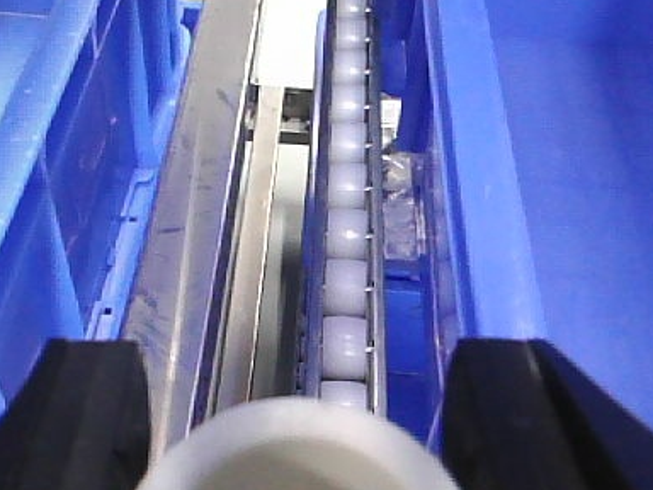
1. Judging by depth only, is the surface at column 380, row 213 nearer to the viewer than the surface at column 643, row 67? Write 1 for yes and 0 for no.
1
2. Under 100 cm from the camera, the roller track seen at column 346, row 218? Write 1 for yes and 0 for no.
1
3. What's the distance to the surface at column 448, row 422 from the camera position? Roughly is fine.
11 cm
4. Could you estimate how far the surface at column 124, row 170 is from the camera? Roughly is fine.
44 cm
